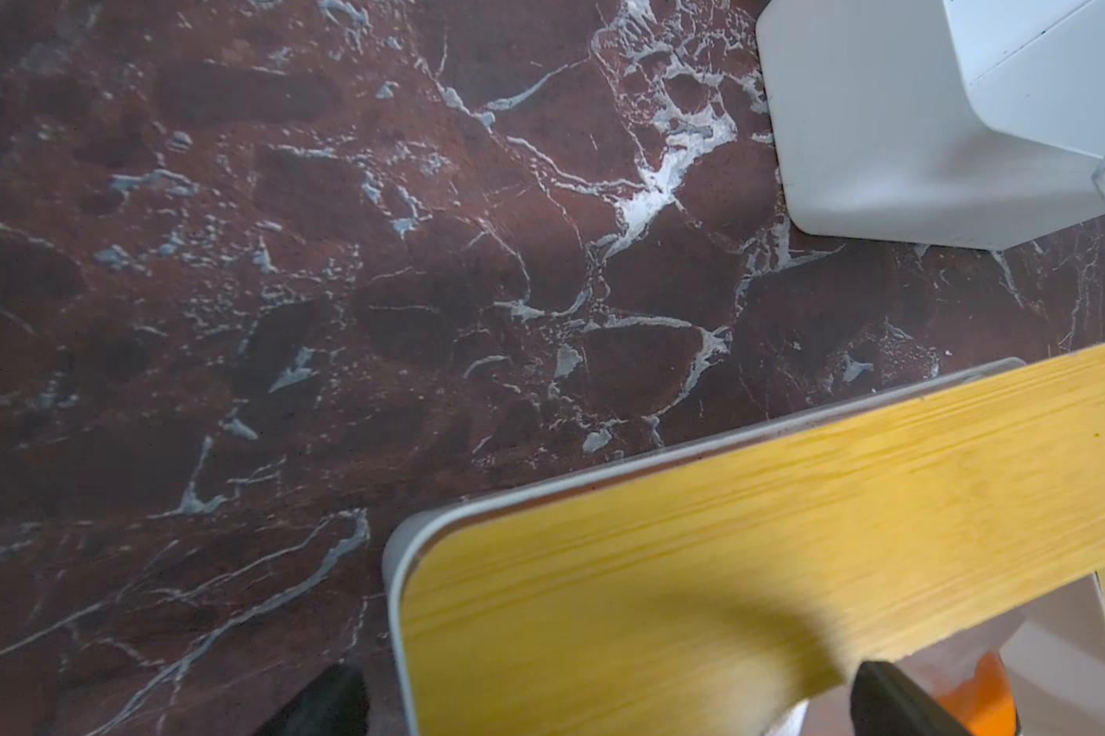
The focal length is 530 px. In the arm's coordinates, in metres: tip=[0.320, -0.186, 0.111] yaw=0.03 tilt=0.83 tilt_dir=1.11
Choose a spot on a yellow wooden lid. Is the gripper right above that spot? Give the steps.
Yellow wooden lid: at (752, 554)
Where the gripper would land: (608, 684)
Gap right in the picture: about 0.024 m
Gap up in the picture: about 0.021 m
Picture right, in the arm's axes = (cos(yaw), sin(yaw)) = (cos(0.03), sin(0.03)) = (1.000, 0.030)
Picture up, in the arm's axes = (-sin(yaw), cos(yaw)) = (-0.030, 1.000)
Move = gap right * picture right + gap up * picture up = 0.024 * (1.000, 0.030) + 0.021 * (-0.030, 1.000) = (0.023, 0.022) m
Goal = tip + move = (0.320, -0.186) + (0.023, 0.022) = (0.343, -0.164) m
Distance to move = sqrt(0.023^2 + 0.022^2) = 0.032 m
Lined up (within 0.02 m)? 0.032 >= 0.02, so no
